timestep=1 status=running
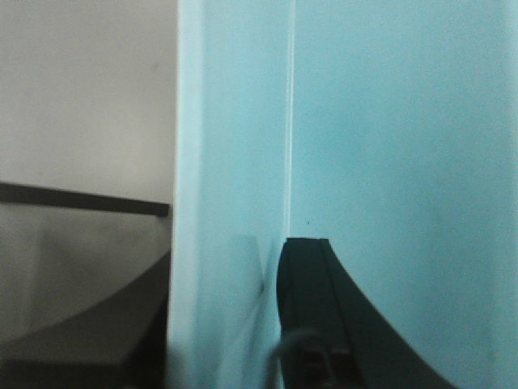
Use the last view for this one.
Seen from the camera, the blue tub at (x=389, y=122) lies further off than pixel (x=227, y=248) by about 9.1 centimetres.
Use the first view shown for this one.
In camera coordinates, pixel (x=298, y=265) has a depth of 9.6 centimetres.
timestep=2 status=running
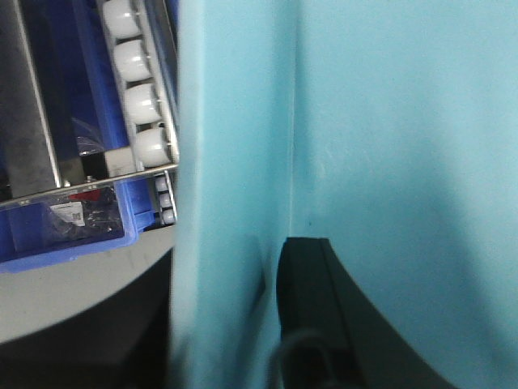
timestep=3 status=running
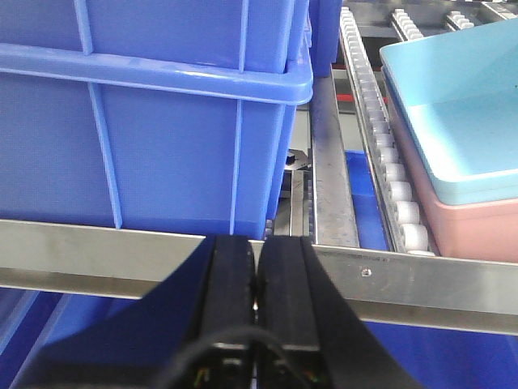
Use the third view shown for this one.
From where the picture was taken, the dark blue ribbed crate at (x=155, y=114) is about 28.6 centimetres away.
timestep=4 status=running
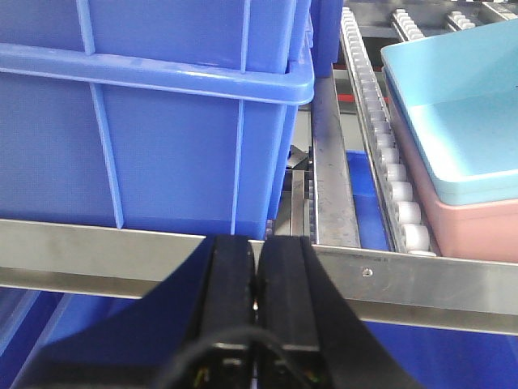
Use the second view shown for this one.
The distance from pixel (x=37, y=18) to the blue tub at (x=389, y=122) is 29.1 centimetres.
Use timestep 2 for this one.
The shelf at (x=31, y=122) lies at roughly 29.5 centimetres from the camera.
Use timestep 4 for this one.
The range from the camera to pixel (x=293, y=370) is 7.1 centimetres.
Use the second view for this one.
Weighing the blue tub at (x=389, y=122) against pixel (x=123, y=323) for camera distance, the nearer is pixel (x=123, y=323).
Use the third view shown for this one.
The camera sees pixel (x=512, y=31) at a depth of 51.5 centimetres.
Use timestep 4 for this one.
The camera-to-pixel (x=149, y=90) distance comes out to 27.6 centimetres.
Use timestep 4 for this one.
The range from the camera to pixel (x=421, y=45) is 51.9 centimetres.
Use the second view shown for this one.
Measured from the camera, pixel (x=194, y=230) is 7.9 centimetres away.
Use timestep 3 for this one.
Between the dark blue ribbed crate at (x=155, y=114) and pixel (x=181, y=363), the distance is 24.3 centimetres.
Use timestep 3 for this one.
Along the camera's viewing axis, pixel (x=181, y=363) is 6.1 centimetres out.
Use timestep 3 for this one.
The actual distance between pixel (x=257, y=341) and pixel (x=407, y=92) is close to 55.3 centimetres.
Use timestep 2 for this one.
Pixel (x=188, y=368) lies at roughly 7.6 centimetres from the camera.
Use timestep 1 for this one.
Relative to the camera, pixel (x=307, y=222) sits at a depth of 18.7 centimetres.
